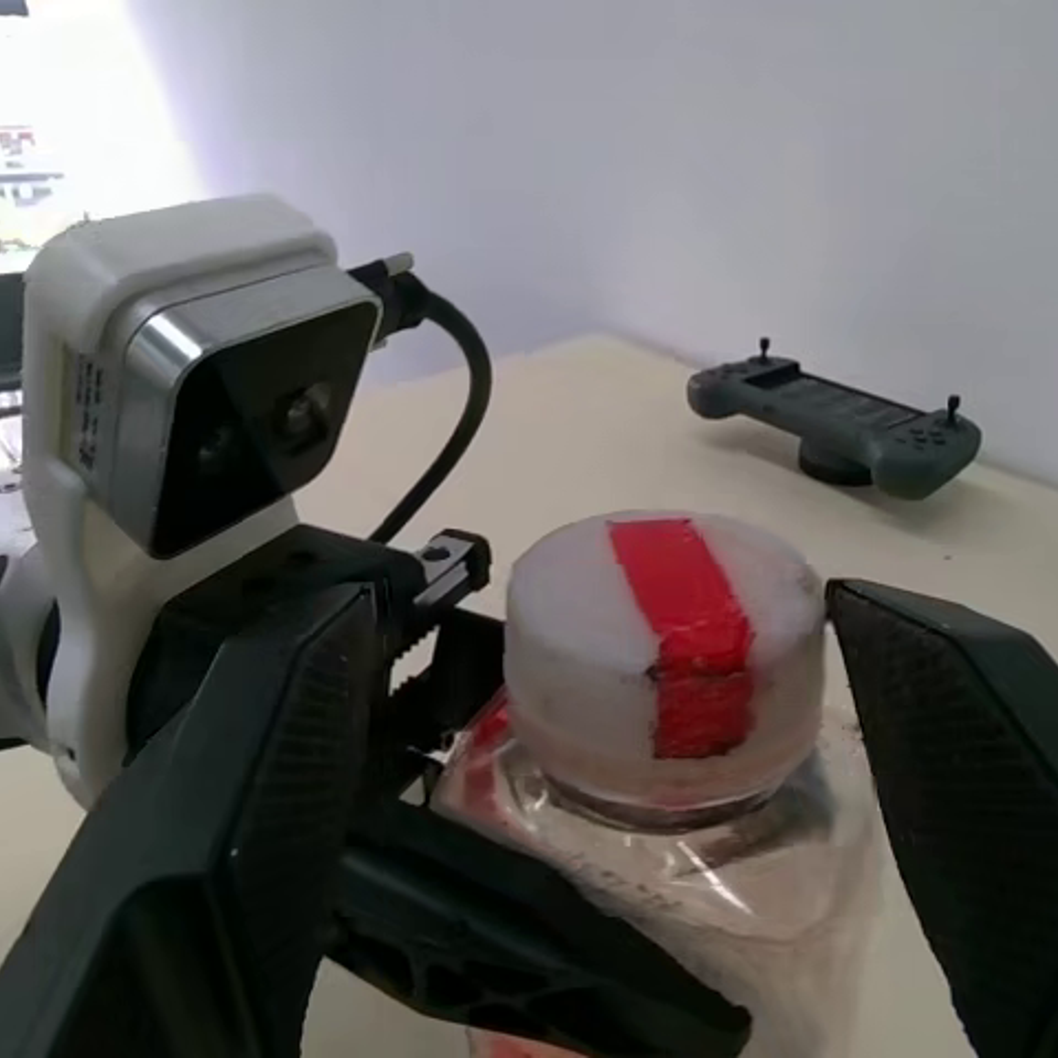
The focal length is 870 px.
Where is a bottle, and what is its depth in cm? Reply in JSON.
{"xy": [660, 750], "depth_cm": 9.1}
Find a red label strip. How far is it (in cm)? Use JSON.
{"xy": [688, 605], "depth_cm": 9.4}
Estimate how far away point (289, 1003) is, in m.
0.07
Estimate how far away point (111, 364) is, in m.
0.11
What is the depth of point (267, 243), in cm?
12.1
